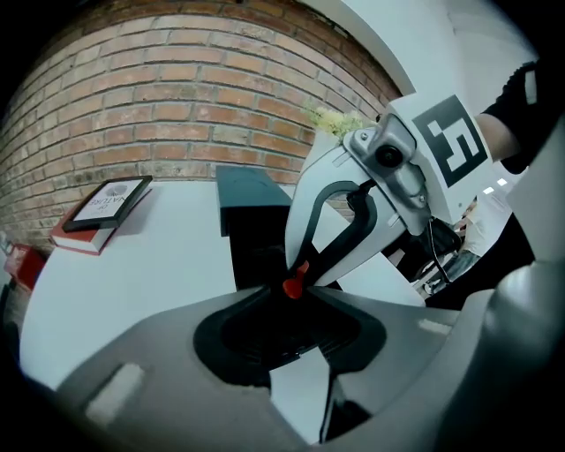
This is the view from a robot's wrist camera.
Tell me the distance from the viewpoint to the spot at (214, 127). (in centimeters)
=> 32.8 cm
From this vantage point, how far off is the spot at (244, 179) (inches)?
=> 12.6 in
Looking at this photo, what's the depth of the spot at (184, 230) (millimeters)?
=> 227 mm
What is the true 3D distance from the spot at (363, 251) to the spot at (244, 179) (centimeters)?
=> 30.7 cm
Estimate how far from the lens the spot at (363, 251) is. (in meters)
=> 0.102 m
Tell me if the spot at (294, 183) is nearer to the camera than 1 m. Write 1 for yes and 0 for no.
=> 1
